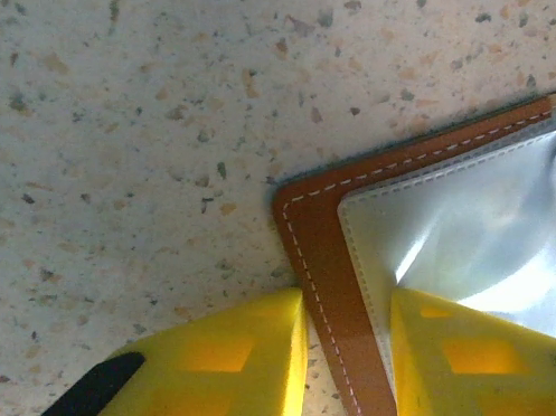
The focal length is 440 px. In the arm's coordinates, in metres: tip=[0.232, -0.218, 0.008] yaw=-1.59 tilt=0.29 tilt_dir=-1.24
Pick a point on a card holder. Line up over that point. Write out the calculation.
Card holder: pixel (322, 249)
Spot straight below the gripper: (349, 309)
Gap right in the picture ≈ -0.005 m
Gap up in the picture ≈ 0.017 m
Picture right, in the arm's axes = (cos(yaw), sin(yaw)) = (cos(-1.59), sin(-1.59)) = (-0.019, -1.000)
Picture up, in the arm's axes = (-sin(yaw), cos(yaw)) = (1.000, -0.019)
Move = gap right * picture right + gap up * picture up = -0.005 * (-0.019, -1.000) + 0.017 * (1.000, -0.019) = (0.017, 0.005) m
Goal = tip + move = (0.232, -0.218) + (0.017, 0.005) = (0.249, -0.213) m
Distance to move = sqrt(0.017^2 + 0.005^2) = 0.018 m
Lined up to begin with (within 0.02 m)? 0.018 < 0.02, so yes
